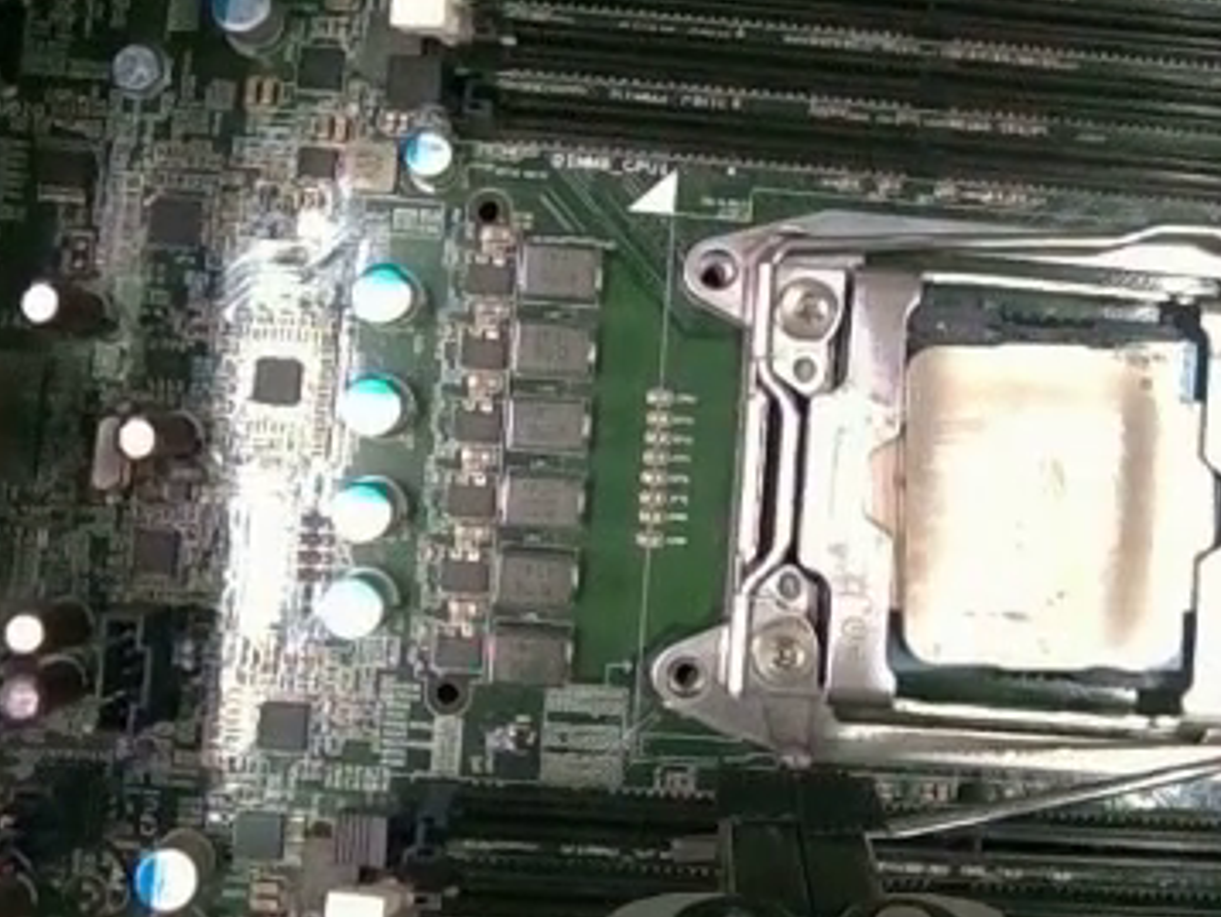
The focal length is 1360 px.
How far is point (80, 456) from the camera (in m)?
0.185
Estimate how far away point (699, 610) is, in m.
0.188
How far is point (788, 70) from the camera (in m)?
0.194
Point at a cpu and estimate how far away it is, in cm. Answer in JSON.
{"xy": [1041, 501], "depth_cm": 18.4}
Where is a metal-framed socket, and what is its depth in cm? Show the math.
Position in the image: (767, 501)
Edge pixels: (1012, 776), (1036, 229)
Size in the image = sqrt((1036 - 1012)**2 + (776 - 229)**2) = 548 px
Physical size ~ 7.6 cm
Distance from the camera = focal length * physical size / size in the image = 1360 * 7.6 / 548 = 18.9 cm
